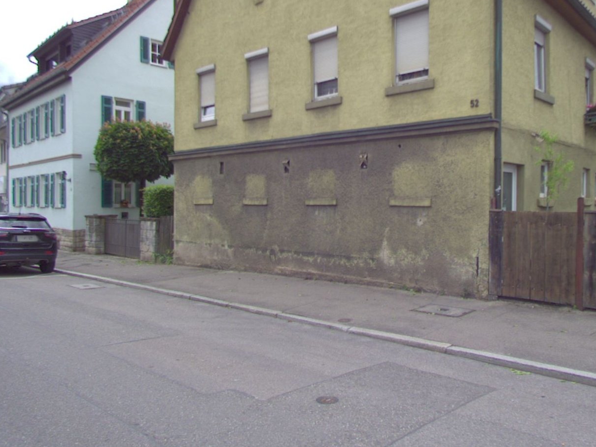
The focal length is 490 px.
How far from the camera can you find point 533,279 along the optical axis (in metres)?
7.30

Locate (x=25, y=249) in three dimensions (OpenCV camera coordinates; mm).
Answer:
(-7002, 635, 13413)

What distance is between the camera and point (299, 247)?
10.9 meters

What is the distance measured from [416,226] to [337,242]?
1.91 metres

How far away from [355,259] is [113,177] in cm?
1222

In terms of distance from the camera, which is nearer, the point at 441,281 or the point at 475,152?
the point at 475,152

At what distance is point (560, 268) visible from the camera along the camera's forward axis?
22.9 feet

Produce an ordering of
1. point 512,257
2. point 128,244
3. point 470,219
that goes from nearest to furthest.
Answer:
point 512,257, point 470,219, point 128,244

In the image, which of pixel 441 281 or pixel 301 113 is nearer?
pixel 441 281

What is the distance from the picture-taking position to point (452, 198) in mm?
8190

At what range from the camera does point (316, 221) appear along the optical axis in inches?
413

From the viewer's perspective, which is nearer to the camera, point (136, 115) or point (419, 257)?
point (419, 257)

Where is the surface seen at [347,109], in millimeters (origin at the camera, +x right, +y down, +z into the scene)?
(1009, -2241, 9820)

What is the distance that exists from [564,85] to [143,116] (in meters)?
17.0

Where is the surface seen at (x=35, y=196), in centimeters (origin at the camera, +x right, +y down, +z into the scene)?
(-1197, -121, 2369)

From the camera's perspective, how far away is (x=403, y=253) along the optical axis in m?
8.95

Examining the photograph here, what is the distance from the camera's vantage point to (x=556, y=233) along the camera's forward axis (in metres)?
7.01

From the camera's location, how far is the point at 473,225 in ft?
26.1

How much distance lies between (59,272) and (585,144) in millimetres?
14164

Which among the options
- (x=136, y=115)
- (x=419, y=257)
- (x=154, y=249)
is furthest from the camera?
(x=136, y=115)

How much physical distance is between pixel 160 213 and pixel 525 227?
11.7 meters

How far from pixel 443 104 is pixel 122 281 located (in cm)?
833

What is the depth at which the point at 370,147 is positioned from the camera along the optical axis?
942 cm
